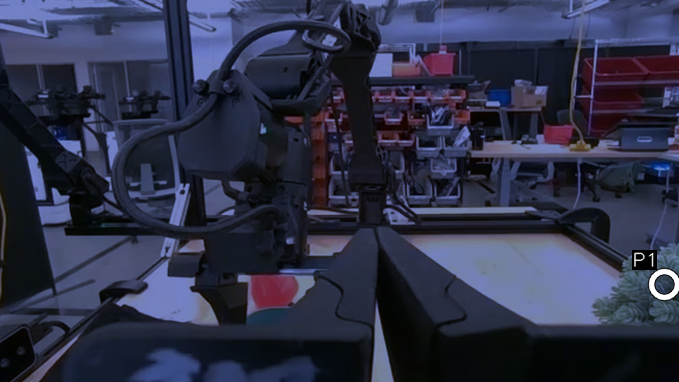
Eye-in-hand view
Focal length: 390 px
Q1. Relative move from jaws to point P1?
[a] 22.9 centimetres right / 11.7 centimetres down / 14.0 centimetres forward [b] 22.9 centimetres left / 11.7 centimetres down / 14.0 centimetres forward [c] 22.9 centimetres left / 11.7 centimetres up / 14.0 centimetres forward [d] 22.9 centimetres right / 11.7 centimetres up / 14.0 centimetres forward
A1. a

